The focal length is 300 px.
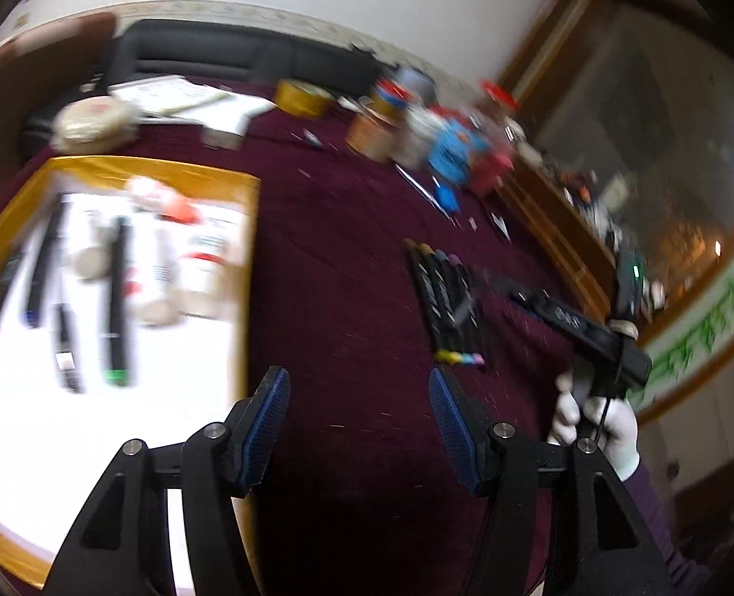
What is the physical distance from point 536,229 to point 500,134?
74.8 centimetres

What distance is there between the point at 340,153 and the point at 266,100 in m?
0.22

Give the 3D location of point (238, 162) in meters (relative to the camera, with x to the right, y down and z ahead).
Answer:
(-0.158, -0.168, 0.319)

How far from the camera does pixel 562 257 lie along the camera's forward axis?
96.2 cm

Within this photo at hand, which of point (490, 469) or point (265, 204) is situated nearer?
point (490, 469)

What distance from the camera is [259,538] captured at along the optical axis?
11.8 cm

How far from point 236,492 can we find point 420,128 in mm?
551

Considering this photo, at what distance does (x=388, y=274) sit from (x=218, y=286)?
175 millimetres

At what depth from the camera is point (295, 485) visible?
0.486ft

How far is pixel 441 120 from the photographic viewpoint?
19.65 inches

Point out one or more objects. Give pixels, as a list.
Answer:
- gold-rimmed white tray [246, 247]

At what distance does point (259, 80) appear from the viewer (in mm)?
1057

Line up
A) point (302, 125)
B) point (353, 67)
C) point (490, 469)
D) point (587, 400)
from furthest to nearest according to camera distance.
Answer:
point (353, 67) > point (302, 125) > point (587, 400) > point (490, 469)

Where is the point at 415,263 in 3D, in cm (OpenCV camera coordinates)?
(5.2, -3.7, 32.0)

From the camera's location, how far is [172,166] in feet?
0.69

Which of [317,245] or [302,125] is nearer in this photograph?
[317,245]

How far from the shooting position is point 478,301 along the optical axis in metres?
0.33

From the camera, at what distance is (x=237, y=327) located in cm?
15.6
